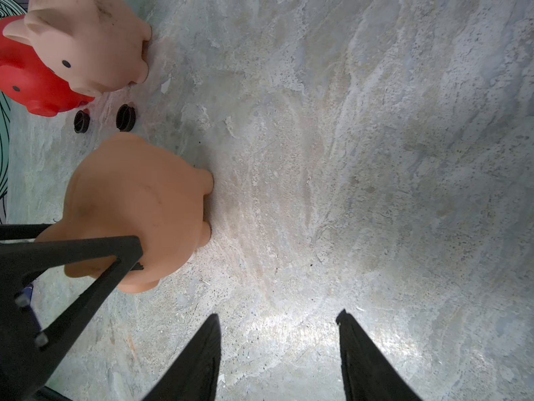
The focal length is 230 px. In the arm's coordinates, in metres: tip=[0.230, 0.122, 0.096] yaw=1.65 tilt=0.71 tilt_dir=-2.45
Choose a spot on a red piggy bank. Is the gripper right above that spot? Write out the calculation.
Red piggy bank: pixel (9, 64)
Spot straight below the gripper: (329, 277)
Gap right in the picture ≈ -0.365 m
Gap up in the picture ≈ 0.217 m
Picture right, in the arm's axes = (cos(yaw), sin(yaw)) = (cos(1.65), sin(1.65)) = (-0.079, 0.997)
Picture up, in the arm's axes = (-sin(yaw), cos(yaw)) = (-0.997, -0.079)
Move = gap right · picture right + gap up · picture up = -0.365 · (-0.079, 0.997) + 0.217 · (-0.997, -0.079) = (-0.188, -0.381) m
Target = tip + move = (0.230, 0.122) + (-0.188, -0.381) = (0.042, -0.259) m
Length of the move = √((-0.188)² + (-0.381)²) = 0.425 m
Lined up (within 0.02 m)? 0.425 ≥ 0.02, so no
